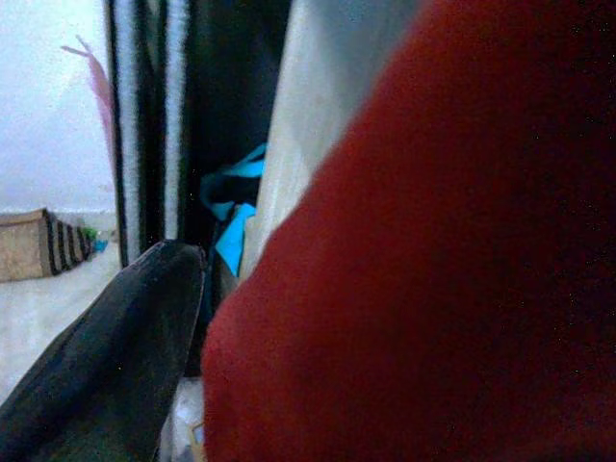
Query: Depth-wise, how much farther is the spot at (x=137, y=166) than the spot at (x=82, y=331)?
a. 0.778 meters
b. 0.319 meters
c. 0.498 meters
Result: b
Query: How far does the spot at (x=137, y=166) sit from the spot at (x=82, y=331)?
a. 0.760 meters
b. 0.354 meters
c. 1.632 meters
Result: b
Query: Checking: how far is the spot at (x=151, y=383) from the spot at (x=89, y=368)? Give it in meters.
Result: 0.016 meters
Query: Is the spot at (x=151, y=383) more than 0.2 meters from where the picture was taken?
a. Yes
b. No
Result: b
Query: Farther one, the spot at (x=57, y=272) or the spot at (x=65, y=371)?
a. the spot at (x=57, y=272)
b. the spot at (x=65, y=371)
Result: a
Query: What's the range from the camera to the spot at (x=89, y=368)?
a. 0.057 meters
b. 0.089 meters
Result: a
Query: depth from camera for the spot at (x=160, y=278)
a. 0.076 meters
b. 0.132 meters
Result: a
